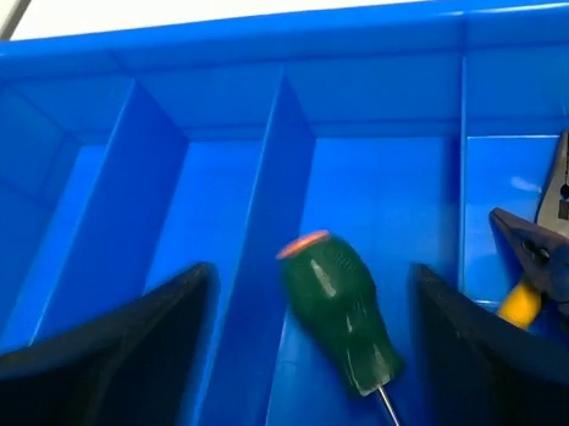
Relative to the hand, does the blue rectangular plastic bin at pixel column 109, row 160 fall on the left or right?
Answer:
left
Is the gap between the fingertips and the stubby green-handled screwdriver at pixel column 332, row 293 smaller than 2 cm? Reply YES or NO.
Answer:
NO
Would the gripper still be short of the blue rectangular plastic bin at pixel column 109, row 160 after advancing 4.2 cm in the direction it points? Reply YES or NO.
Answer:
YES
